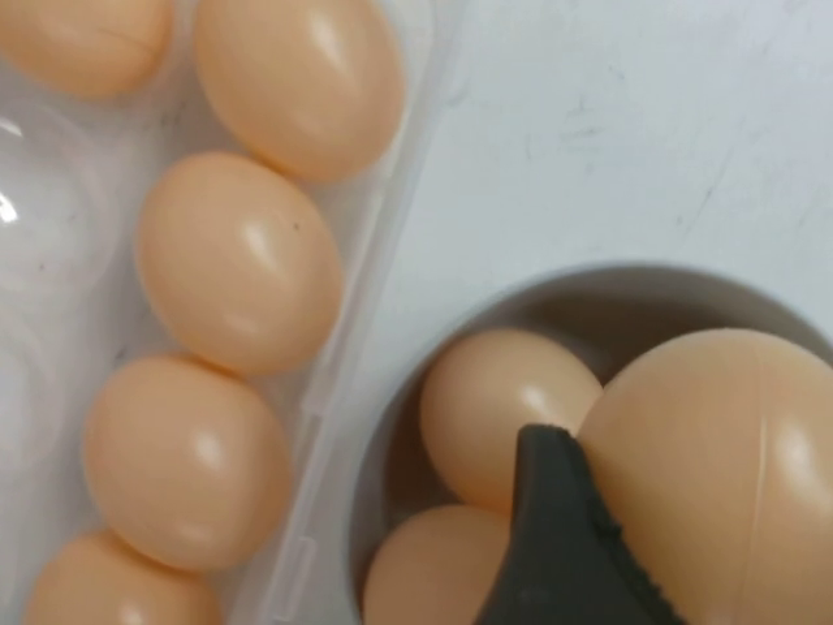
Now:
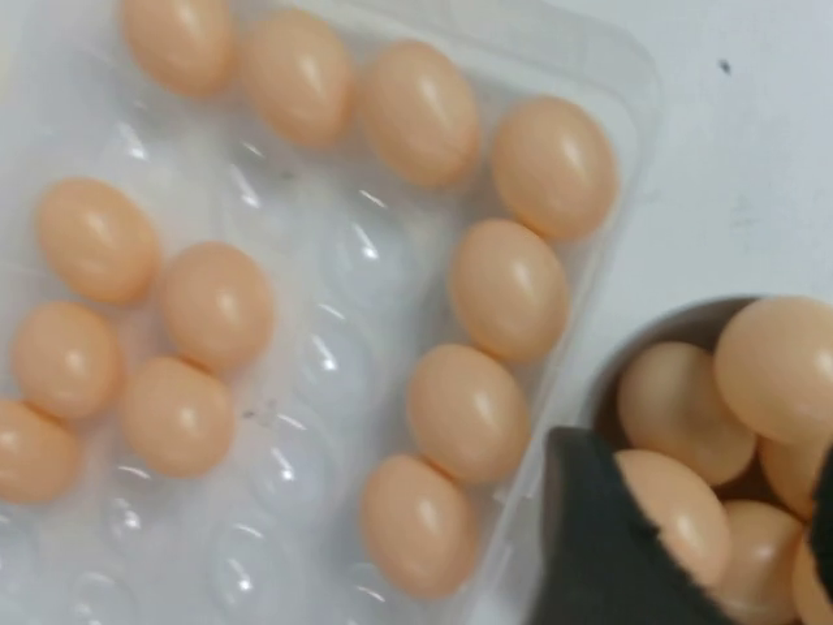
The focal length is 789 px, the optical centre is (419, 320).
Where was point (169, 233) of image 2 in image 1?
out of view
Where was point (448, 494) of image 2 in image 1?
[168, 594]
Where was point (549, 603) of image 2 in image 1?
on the gripper
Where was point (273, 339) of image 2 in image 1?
out of view
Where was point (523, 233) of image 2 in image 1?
[256, 173]
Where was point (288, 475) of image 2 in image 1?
out of view
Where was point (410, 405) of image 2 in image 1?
[93, 461]
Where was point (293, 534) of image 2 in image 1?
out of view
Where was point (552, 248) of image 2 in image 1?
[305, 193]
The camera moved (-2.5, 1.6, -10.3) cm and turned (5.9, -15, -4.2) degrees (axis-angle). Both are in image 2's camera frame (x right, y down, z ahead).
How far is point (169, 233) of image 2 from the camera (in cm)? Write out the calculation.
Match in image 1: out of view, so can't triangulate
Estimated depth: about 35.1 cm
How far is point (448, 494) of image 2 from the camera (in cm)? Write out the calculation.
Match in image 1: (168, 594)
Lens distortion: small
With the camera's turn undone = (168, 594) rotated by (-5.9, 15, 4.2) degrees = (355, 661)
Parallax in y = 661 - 494 = 167 px
Pixels from centre = 661 - 320 = 341 px
Depth = (focal length * move down - pixels from centre * move ahead) / parallax = (789 * 1.6 - 341 * (-10.3)) / 167 = (1262.4 - (-3512.3)) / 167 = 4774.7 / 167 = 28.6 cm
